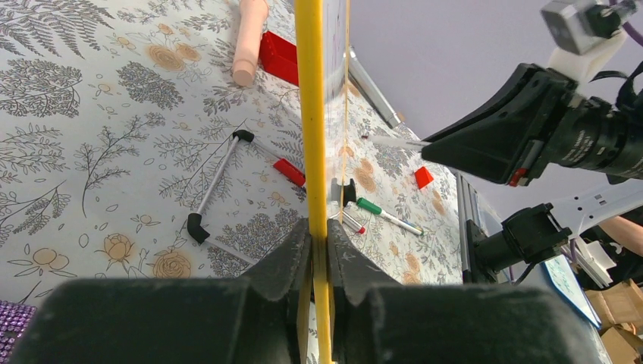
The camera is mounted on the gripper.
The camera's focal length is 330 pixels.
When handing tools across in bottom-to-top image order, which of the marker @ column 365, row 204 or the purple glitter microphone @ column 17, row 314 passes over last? The marker.
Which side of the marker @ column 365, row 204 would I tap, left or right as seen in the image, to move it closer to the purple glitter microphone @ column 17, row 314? Right.
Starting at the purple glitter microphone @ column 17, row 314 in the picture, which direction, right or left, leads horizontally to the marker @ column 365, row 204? Right.
